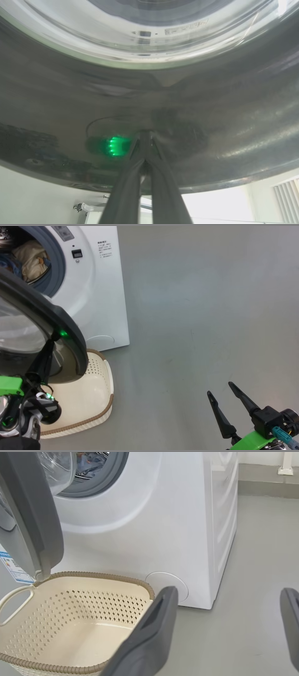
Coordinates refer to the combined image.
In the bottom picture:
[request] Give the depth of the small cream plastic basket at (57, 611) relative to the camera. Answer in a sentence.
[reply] In this image, the depth of the small cream plastic basket at (57, 611) is roughly 0.676 metres.
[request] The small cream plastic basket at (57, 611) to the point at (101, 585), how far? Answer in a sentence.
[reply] A string stretched from the small cream plastic basket at (57, 611) to the point at (101, 585) would measure 0.122 metres.
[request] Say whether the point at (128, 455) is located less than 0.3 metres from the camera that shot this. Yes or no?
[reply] No
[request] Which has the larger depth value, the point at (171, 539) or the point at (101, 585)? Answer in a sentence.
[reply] Out of the point at (171, 539) and the point at (101, 585), the one further from the camera is the point at (101, 585).
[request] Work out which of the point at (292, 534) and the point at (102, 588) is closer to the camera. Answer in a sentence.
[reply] Comparing how far the point at (292, 534) and the point at (102, 588) are from the camera, the nearer is the point at (102, 588).
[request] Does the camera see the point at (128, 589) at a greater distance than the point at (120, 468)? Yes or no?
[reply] Yes
